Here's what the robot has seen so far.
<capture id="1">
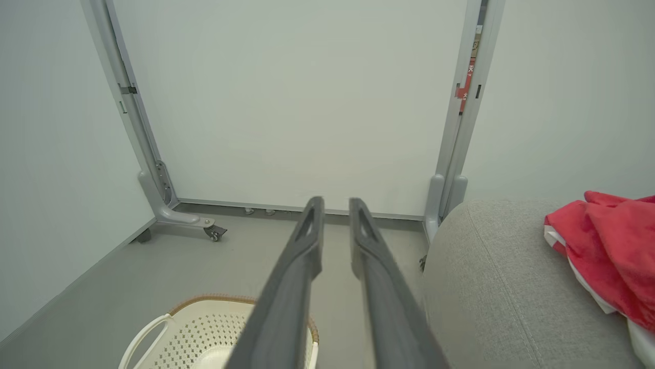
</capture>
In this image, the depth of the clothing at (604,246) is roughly 23.6 cm.
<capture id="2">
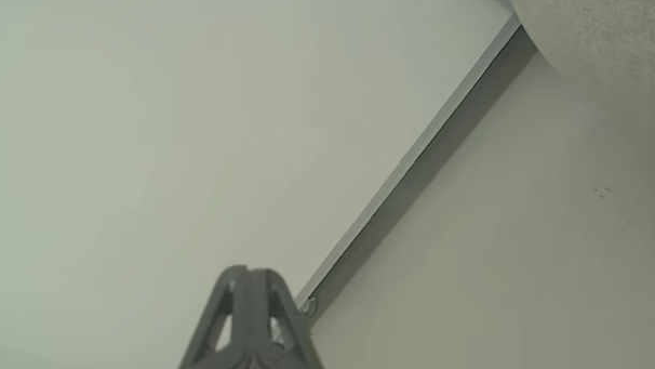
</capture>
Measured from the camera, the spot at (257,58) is 71.5 cm away.
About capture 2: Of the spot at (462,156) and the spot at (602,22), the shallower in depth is the spot at (602,22).
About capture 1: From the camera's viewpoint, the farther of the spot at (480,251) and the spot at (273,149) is the spot at (273,149).
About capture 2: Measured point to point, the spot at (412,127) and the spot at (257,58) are 25.1 cm apart.
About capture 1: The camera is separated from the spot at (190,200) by 97.8 cm.
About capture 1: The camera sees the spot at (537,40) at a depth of 57.4 cm.
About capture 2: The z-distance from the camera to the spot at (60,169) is 71.3 cm.
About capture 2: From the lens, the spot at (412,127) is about 81.7 cm away.
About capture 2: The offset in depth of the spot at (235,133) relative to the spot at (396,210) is -18.1 cm.
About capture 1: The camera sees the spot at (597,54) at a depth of 56.0 cm.
